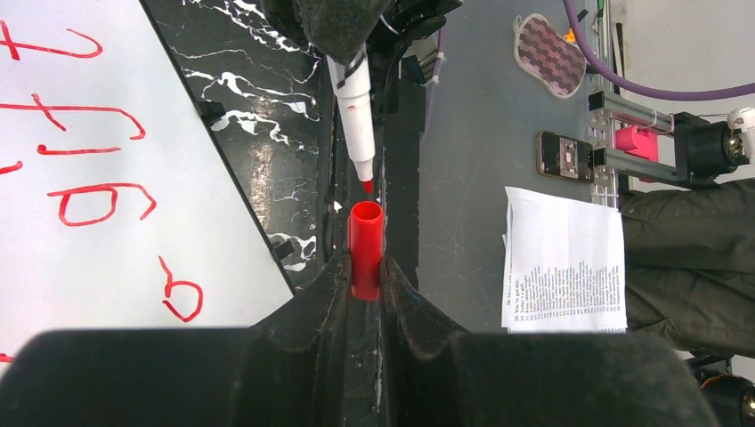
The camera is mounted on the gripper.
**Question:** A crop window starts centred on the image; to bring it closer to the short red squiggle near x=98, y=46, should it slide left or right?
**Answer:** left

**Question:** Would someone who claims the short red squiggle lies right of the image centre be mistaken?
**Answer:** yes

